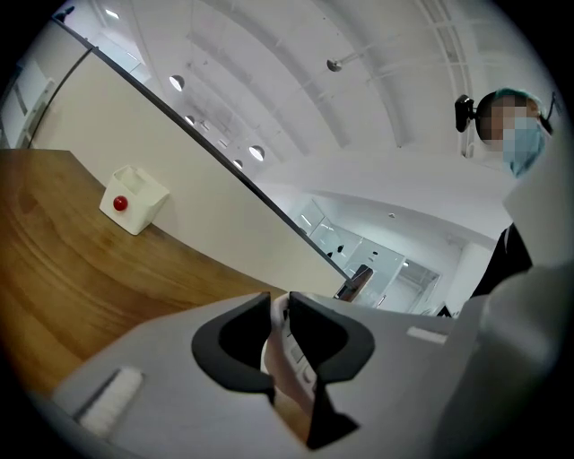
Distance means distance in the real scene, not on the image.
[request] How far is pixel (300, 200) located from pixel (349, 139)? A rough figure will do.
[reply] 2.1 meters
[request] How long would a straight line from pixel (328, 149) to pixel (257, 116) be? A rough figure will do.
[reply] 2.3 meters
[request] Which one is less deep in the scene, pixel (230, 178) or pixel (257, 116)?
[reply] Pixel (230, 178)
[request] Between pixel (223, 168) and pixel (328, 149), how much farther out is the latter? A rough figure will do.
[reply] 3.0 meters
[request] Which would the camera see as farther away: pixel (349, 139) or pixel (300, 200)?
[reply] Pixel (300, 200)
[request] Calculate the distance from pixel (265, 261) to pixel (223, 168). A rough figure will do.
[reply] 0.4 meters
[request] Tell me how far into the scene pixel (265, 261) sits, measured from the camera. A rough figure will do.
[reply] 0.5 meters
